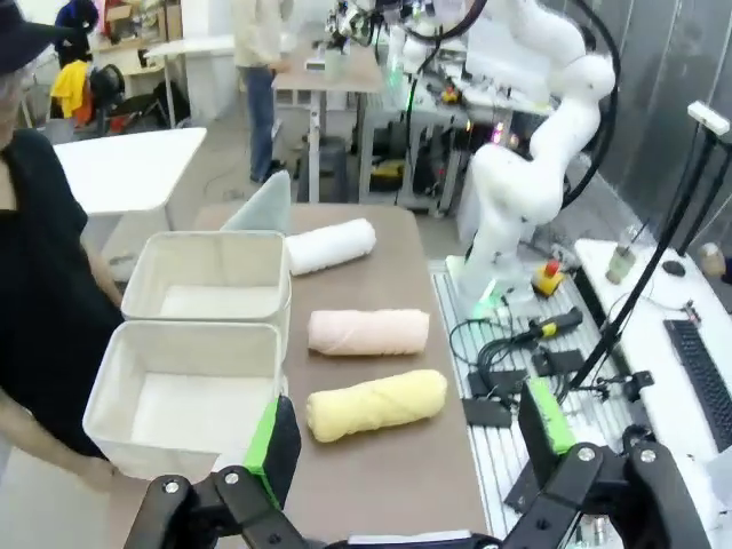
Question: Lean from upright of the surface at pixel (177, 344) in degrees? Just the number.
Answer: 3

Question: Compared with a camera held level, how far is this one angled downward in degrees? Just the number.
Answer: 42

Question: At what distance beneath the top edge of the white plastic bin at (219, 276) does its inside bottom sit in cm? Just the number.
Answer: 13.8

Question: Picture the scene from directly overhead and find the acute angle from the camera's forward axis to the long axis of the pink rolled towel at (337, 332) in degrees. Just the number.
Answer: 81

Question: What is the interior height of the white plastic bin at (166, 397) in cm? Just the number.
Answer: 13.6

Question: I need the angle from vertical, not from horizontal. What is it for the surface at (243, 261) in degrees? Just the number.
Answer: 2

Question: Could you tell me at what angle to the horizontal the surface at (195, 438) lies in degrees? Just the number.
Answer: 0

